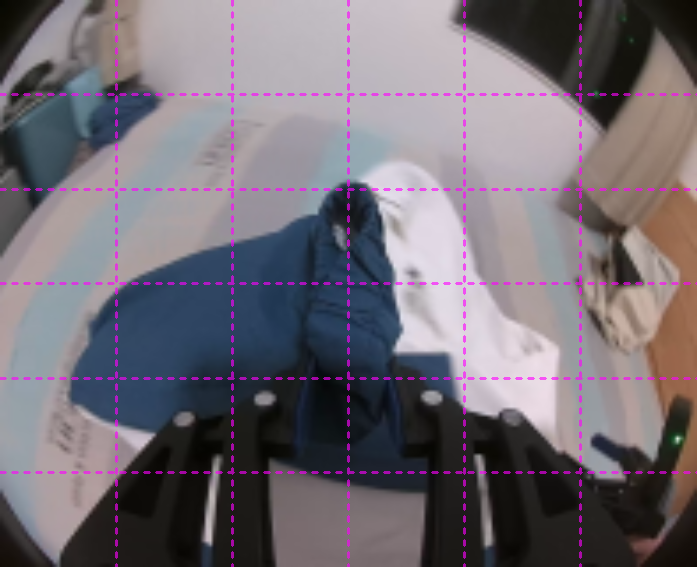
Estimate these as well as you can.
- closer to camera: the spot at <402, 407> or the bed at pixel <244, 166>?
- The spot at <402, 407>
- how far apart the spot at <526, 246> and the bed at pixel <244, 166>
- Approx. 68.7cm
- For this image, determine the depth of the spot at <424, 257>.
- Approx. 41.2cm
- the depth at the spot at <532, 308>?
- Approx. 44.6cm
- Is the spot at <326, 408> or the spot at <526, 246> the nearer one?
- The spot at <326, 408>
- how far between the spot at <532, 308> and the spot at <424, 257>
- Approx. 27.5cm
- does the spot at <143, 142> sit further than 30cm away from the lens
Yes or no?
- Yes
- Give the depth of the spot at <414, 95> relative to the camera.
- Approx. 56.9cm
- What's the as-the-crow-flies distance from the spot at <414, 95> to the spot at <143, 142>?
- Approx. 73.5cm
